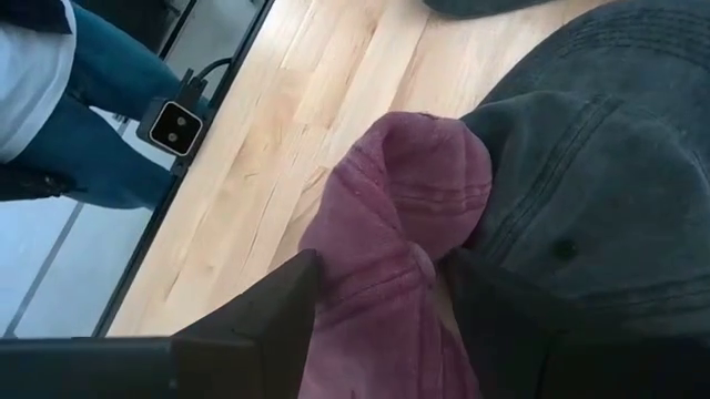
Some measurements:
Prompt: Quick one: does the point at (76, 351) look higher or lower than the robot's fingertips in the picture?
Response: The point at (76, 351) is lower in the picture.

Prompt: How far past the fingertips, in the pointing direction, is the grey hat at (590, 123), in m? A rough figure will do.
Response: 0.07 m forward.

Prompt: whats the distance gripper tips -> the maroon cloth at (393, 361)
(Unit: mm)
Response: About 29 mm from the maroon cloth at (393, 361).

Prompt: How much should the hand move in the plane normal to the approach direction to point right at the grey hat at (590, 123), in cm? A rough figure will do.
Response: Move 10 cm right and 3 cm up.

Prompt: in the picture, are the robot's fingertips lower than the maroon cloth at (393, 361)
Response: No.

